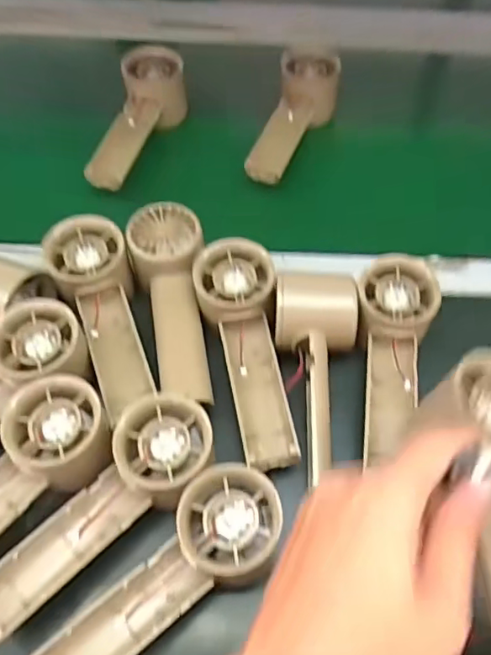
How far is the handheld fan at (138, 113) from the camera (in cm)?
52.5
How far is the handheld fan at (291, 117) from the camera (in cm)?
53.4
